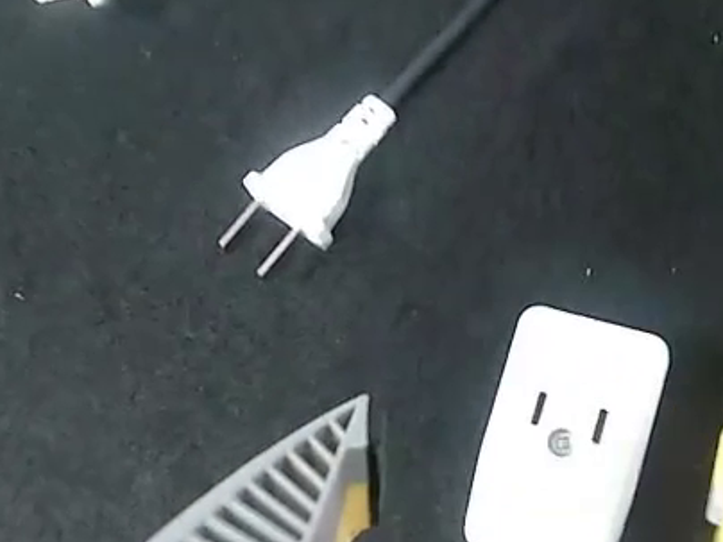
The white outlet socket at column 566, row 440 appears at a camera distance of 15.1 cm.
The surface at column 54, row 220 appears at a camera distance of 23.5 cm.
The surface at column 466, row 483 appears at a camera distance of 17.7 cm.
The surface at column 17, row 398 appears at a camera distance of 22.0 cm.
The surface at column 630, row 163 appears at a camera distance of 18.9 cm.
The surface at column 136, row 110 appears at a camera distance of 24.0 cm.
